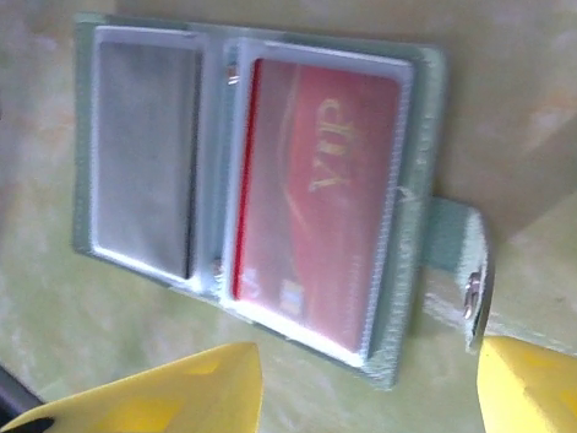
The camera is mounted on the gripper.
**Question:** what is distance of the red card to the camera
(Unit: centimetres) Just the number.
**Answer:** 14.7

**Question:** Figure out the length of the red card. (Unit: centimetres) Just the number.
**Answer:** 8.3

